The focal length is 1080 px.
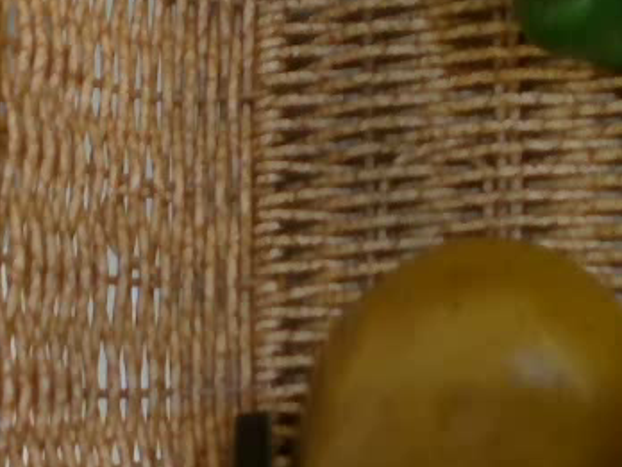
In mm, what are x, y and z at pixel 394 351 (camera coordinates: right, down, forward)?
(12, 18, 163)

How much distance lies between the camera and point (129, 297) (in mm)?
217

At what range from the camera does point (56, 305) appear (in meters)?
0.206

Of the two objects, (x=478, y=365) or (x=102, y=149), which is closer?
(x=478, y=365)

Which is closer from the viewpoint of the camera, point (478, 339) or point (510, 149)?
point (478, 339)

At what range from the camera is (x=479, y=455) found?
6.14 inches

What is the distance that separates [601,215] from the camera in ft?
0.718

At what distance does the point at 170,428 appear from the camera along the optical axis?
21.7 cm

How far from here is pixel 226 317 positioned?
225 mm

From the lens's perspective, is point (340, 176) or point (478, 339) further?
point (340, 176)

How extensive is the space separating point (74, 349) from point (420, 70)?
0.301 ft

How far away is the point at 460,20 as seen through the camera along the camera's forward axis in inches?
9.07

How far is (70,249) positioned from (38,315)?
0.015 m

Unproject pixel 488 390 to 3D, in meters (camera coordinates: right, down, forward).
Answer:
(0.026, 0.023, 0.157)

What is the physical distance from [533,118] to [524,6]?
0.034m

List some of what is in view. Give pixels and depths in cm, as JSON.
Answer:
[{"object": "rounded yellow-brown potato", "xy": [476, 437], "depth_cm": 15.6}]

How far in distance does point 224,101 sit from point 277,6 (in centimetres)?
2.4

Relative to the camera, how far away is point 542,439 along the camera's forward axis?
15.6 centimetres
